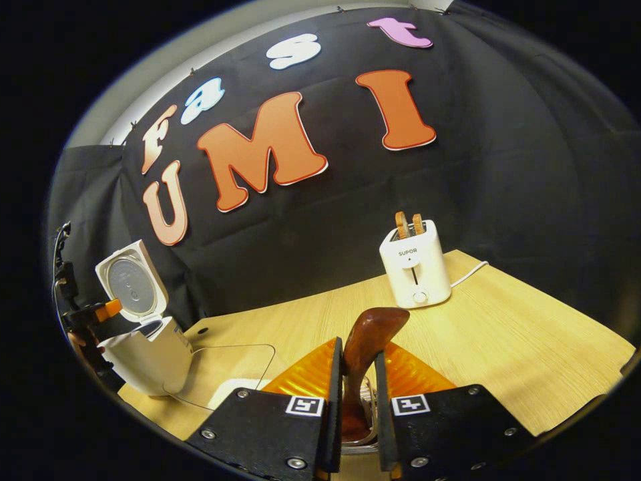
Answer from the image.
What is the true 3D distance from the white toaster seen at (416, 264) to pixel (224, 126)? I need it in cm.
74 cm
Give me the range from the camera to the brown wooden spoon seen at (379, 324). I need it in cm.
10 cm
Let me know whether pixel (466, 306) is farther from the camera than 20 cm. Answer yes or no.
Yes
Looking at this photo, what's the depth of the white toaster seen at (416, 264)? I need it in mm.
402 mm
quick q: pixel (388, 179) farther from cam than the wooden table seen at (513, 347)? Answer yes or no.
Yes
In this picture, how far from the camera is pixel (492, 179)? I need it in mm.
500 mm
